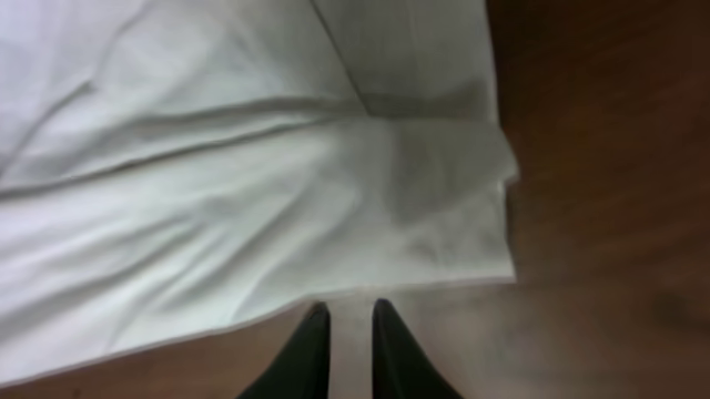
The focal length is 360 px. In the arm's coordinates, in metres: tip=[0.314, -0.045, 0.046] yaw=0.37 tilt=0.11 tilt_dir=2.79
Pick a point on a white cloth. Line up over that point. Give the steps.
White cloth: at (257, 165)
Going straight down, the gripper lands at: (363, 231)
Gap right in the image ~ -0.043 m
Gap up in the image ~ 0.027 m
Image right, in the arm's axes = (cos(yaw), sin(yaw)) = (cos(0.37), sin(0.37)) = (0.932, 0.362)
Image up, in the arm's axes = (-sin(yaw), cos(yaw)) = (-0.362, 0.932)
Move = gap right * image right + gap up * image up = -0.043 * (0.932, 0.362) + 0.027 * (-0.362, 0.932) = (-0.050, 0.010) m
Goal = tip + move = (0.314, -0.045) + (-0.050, 0.010) = (0.264, -0.035) m
Length of the move = sqrt((-0.050)**2 + 0.010**2) = 0.051 m
Lined up already (within 0.02 m)? 0.051 >= 0.02, so no
